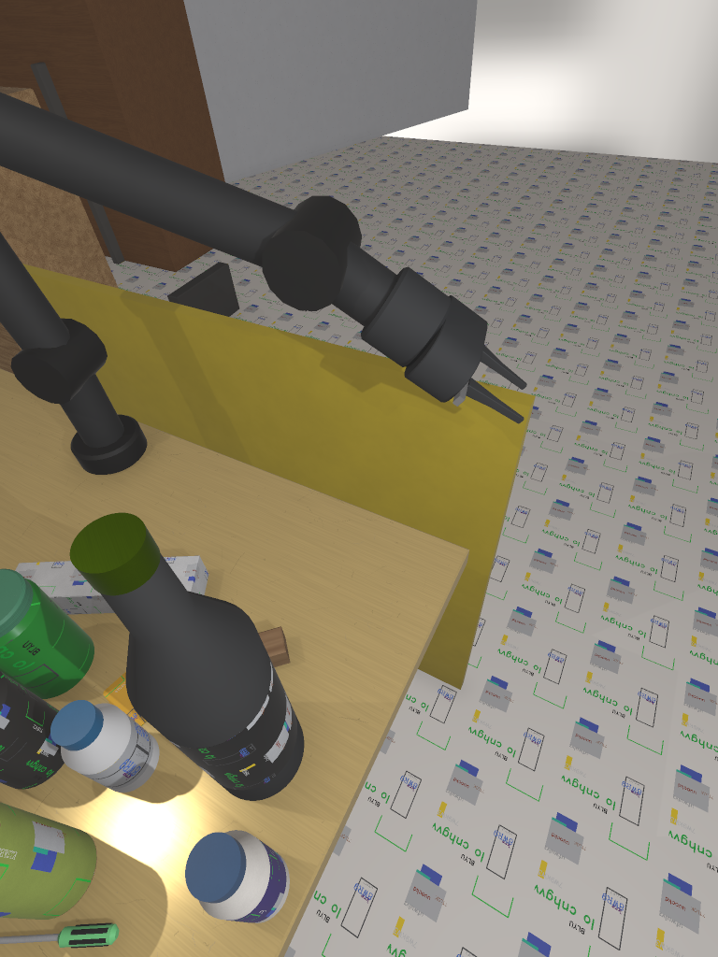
If you measured from the camera, how much farther would the surface at 451,436 be than the screwdriver located at 73,936? A rough figure will do. Tell me briefly.
by 0.28 metres
Tell me: the bottle located at 105,745 or the surface at 362,183, which is nearer the camera? Tell me briefly.
The bottle located at 105,745, I think.
how far away is the block located at 276,646 from the camera in this shot
A rough figure will do. Tell me briefly.
Depth: 0.46 metres.
I need the actual distance from the block located at 276,646 to the bottle located at 105,745, not the on-screen one. A rough figure will do. Tell me briefly.
Straight line: 0.15 metres.
